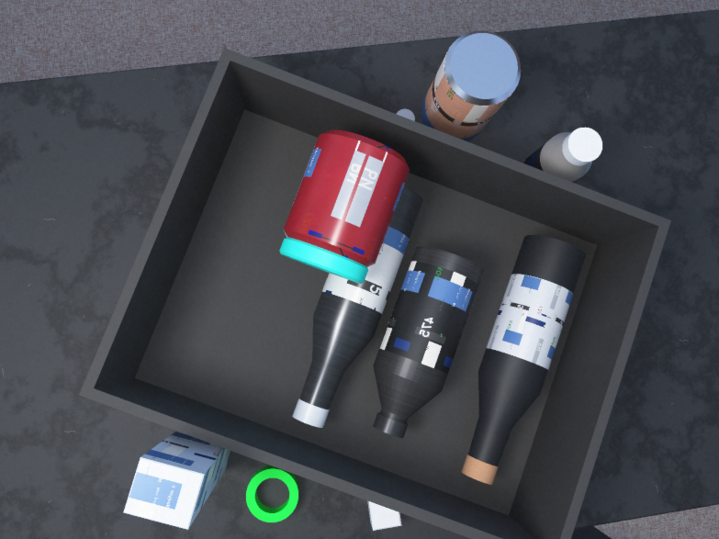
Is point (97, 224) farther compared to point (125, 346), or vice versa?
point (97, 224)

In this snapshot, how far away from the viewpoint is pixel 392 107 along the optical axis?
658 millimetres

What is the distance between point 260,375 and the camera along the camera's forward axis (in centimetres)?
61.9

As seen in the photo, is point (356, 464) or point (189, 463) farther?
point (356, 464)

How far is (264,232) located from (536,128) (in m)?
0.301

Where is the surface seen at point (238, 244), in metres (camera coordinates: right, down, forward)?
(-0.119, -0.024, 0.629)

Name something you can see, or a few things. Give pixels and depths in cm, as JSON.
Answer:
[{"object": "jar", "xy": [344, 205], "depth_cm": 50.5}, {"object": "bottle", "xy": [522, 345], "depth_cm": 58.1}]

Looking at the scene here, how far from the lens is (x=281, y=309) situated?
2.055 feet

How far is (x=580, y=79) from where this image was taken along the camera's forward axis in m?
0.677

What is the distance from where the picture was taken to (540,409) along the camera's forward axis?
63.6 centimetres

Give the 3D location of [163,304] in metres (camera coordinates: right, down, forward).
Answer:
(-0.187, 0.033, 0.615)

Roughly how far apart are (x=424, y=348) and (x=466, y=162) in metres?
0.166

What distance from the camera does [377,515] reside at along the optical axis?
0.591 meters

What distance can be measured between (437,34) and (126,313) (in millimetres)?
1283

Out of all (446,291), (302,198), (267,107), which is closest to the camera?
(302,198)

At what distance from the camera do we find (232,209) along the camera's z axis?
63.2 centimetres

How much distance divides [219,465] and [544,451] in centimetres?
29.5

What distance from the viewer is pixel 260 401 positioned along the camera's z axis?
0.616m
